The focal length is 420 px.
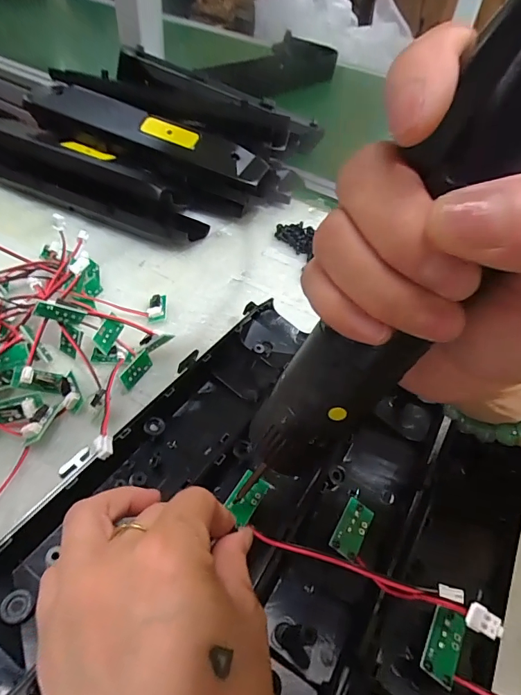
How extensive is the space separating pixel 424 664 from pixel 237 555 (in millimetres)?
91

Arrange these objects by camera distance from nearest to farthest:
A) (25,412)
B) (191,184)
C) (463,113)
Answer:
1. (463,113)
2. (25,412)
3. (191,184)

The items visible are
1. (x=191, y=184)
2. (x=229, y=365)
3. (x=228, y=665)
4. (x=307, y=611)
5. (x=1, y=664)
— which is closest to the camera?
(x=228, y=665)

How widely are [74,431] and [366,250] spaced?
22.2 centimetres

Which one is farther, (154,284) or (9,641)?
(154,284)

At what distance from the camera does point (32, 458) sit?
247 mm

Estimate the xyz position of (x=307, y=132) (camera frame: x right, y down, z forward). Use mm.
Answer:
(63, -288, 564)

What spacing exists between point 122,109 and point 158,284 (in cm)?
21.3

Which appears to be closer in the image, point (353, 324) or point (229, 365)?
point (353, 324)

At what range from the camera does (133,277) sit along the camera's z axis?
0.374 meters

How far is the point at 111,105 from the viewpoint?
1.446ft

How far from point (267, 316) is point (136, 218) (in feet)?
0.550

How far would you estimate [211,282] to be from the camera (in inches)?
14.94

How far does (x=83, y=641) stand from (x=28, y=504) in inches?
4.93

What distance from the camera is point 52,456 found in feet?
0.818

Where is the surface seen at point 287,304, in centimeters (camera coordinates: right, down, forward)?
(2.4, -3.8, 37.2)

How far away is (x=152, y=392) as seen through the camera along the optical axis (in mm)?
288

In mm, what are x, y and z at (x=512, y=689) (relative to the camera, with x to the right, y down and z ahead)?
(116, 158, 194)

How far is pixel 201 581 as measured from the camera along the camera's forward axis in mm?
135

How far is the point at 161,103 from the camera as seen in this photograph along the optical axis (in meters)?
0.489

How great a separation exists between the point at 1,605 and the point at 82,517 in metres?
0.067

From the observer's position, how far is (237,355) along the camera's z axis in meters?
0.307

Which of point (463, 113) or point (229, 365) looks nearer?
point (463, 113)
